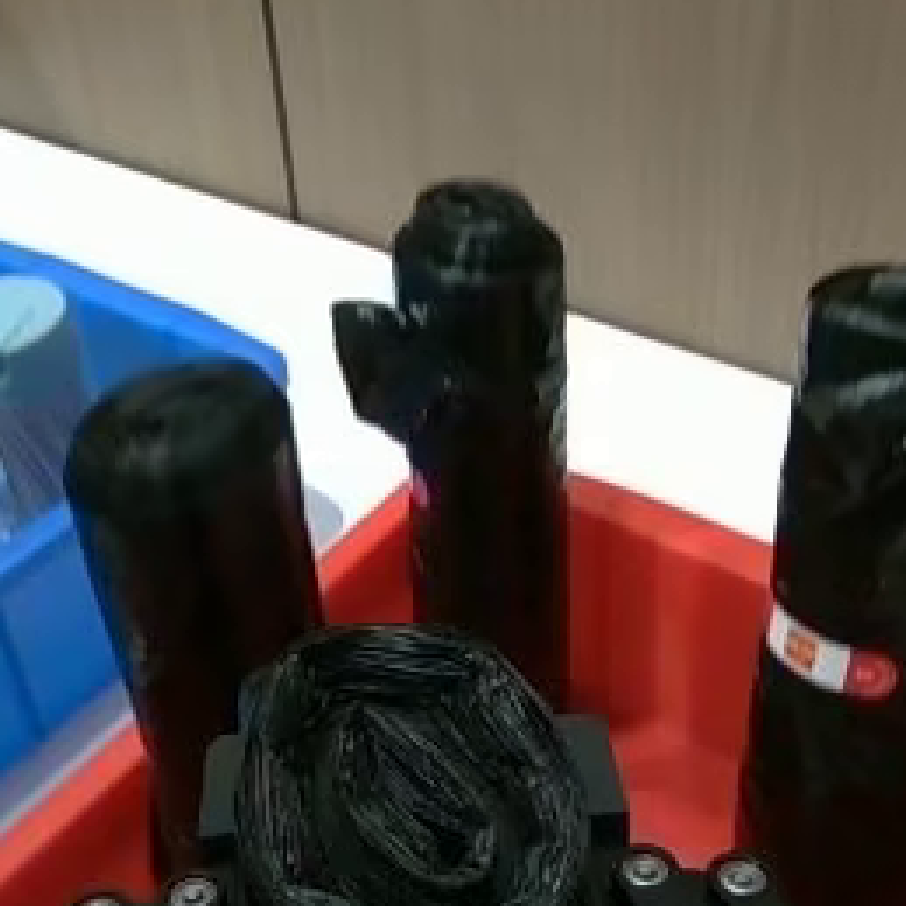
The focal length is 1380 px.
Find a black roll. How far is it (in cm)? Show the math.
Position in the image: (411, 813)
Opposite edges: (239, 853), (585, 834)
Size in the image = √((585 - 239)² + (853 - 834)²) = 347 px
Real size ≈ 3.5 cm
Distance = focal length × real size / size in the image = 1380 × 3.5 / 347 = 13.9 cm
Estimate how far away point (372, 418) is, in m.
0.328
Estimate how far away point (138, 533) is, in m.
0.239
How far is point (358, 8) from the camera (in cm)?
56.8
